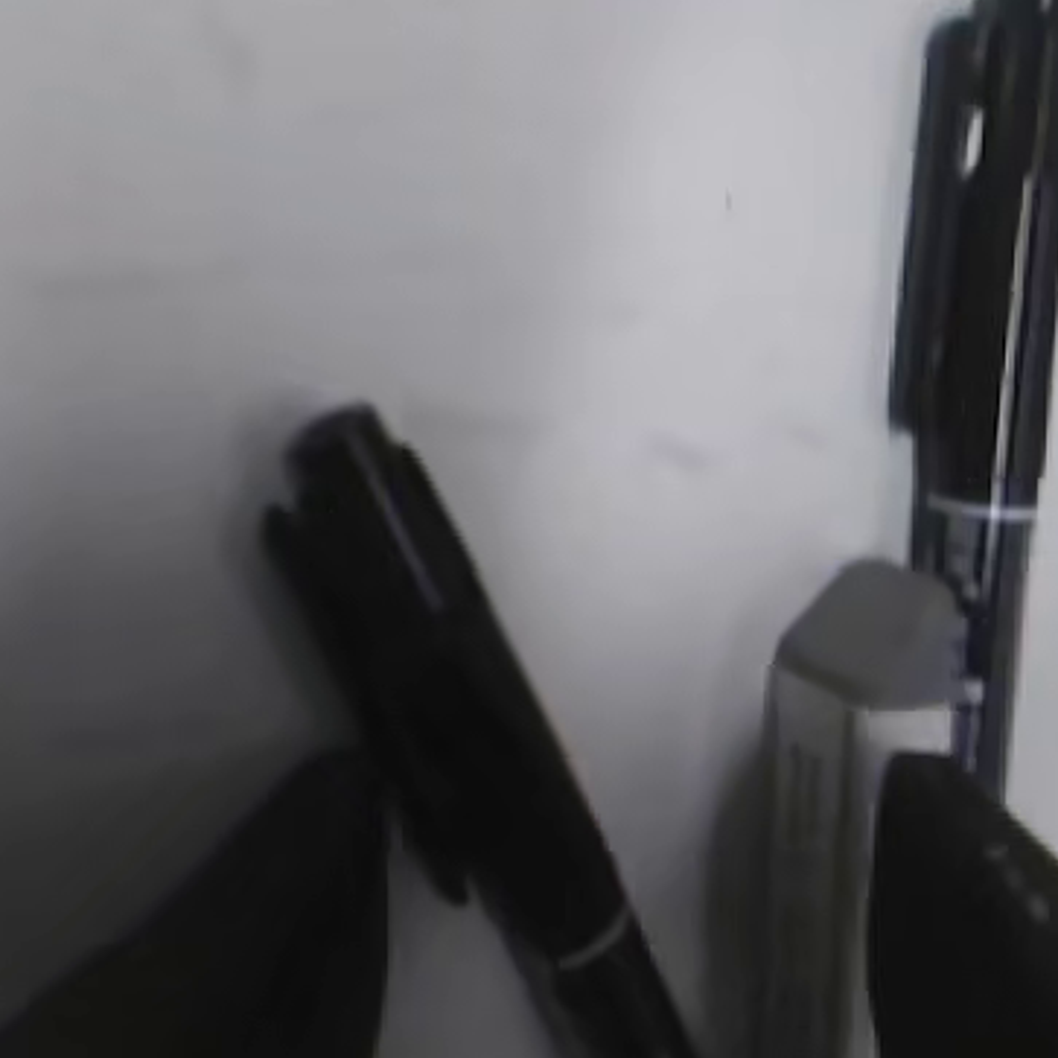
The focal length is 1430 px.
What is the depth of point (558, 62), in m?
0.12
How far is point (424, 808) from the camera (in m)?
0.12
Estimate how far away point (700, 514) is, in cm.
13.1
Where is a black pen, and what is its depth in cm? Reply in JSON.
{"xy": [365, 546], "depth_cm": 11.0}
